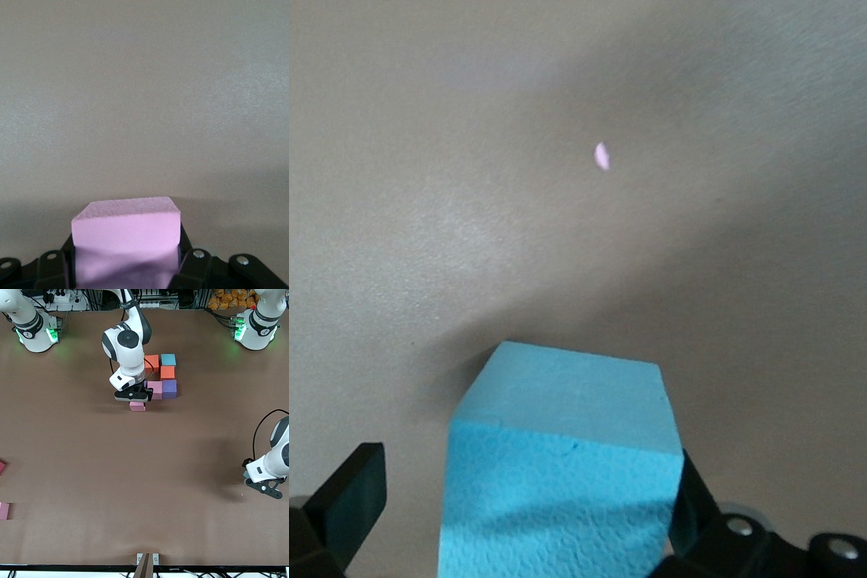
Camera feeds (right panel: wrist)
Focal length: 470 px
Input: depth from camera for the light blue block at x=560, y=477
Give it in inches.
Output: About 4.7in from the camera.
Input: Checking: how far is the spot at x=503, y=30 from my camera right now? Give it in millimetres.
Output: Estimated at 151mm.
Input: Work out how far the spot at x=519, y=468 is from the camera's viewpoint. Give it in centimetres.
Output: I'd estimate 11.8cm.
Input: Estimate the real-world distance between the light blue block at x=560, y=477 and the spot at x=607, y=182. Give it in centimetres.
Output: About 9.6cm, straight-line.
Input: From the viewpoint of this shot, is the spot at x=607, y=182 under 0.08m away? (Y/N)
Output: N
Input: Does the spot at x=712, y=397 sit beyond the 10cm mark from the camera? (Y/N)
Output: Y
